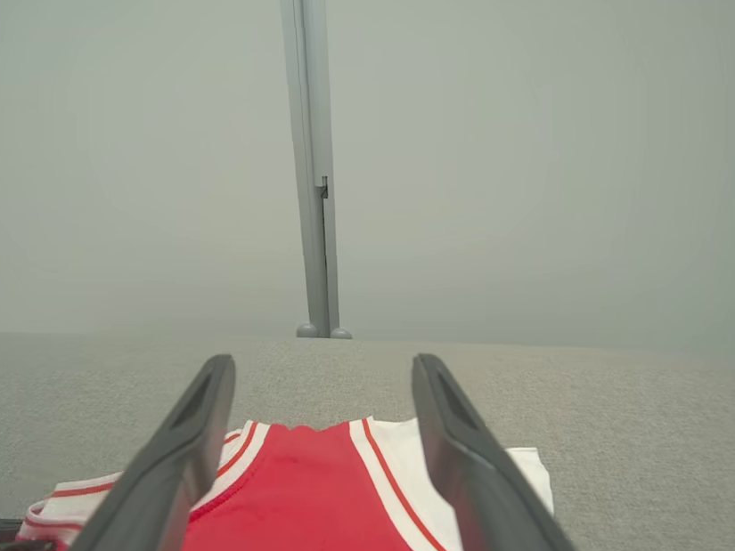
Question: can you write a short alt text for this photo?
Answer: a robot gripper's view of red and white striped clothing on a grey surface, with a pale wall behind.

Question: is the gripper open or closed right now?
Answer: it's open, with a clear gap between the two fingers.

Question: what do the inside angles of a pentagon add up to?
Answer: they add up to 540 degrees.

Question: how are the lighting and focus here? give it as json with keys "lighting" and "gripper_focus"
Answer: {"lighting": "soft and even", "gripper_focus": "blurry"}

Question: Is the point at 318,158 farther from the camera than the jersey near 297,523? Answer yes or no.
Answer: Yes

